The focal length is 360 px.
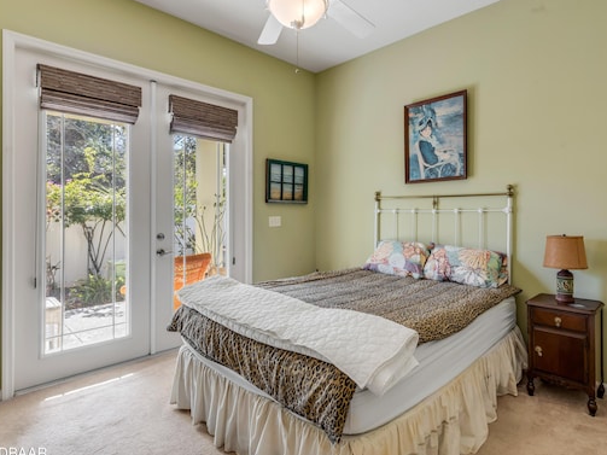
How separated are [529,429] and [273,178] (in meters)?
2.97

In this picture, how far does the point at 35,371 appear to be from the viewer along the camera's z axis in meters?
2.69

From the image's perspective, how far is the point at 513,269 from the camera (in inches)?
104

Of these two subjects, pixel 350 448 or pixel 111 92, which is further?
pixel 111 92

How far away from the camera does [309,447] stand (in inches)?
57.9

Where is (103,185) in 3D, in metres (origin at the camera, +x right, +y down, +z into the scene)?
(-1.53, -0.33, 2.94)

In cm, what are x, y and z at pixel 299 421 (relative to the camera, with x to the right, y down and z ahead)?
(-1, 80, 152)

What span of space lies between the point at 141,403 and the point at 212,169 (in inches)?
78.4

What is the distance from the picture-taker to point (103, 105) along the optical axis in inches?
112

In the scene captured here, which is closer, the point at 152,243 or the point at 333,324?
the point at 333,324

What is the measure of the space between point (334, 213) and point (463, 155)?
159 centimetres

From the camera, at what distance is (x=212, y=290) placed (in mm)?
2206

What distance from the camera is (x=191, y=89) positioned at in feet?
10.8

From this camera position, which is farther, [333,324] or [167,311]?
[167,311]

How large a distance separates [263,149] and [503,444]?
3130mm

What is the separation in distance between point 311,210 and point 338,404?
3.11 meters

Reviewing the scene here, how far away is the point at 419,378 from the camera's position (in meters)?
1.59

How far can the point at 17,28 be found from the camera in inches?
99.0

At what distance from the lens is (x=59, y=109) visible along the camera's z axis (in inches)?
105

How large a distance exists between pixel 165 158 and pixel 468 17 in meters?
2.82

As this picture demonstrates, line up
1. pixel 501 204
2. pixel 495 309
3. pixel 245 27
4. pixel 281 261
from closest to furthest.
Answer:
pixel 495 309 → pixel 501 204 → pixel 245 27 → pixel 281 261

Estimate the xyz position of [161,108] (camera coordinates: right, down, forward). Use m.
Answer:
(-1.20, -1.02, 3.18)

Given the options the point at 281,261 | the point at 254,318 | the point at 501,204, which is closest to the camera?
the point at 254,318
